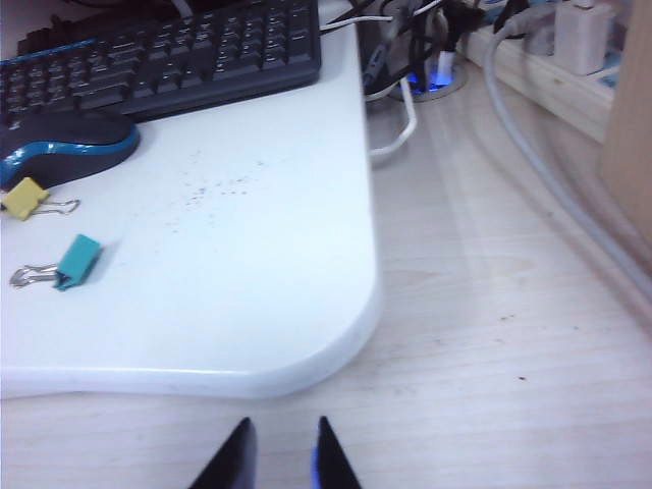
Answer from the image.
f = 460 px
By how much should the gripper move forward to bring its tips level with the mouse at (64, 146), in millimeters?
218 millimeters.
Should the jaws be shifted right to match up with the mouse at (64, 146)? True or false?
False.
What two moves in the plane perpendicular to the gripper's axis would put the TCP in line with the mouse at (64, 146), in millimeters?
165 millimeters to the left; 20 millimeters down.
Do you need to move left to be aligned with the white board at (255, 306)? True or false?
True.
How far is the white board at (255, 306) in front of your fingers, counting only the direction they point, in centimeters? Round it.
9 centimeters.
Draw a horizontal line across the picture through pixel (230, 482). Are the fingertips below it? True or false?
False.
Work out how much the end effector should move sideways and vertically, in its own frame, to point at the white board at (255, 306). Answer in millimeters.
26 millimeters to the left; 46 millimeters down.
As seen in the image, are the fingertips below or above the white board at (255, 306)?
Below.
